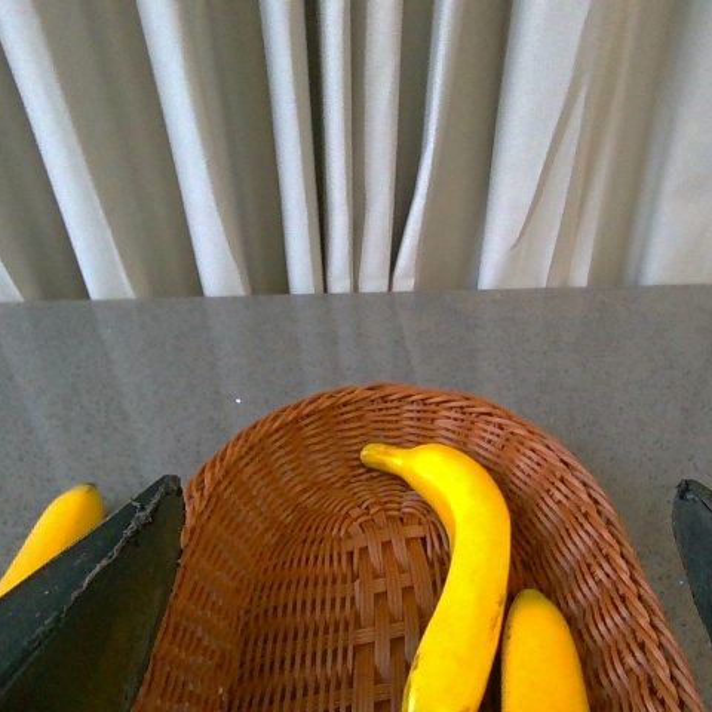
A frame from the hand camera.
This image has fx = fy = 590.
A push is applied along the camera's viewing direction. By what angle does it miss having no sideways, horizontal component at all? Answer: Approx. 57 deg.
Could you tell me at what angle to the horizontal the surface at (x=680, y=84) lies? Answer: Approx. 84 deg.
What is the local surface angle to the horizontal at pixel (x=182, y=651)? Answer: Approx. 60 deg.
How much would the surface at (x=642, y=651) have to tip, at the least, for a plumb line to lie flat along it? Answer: Approx. 41 deg.
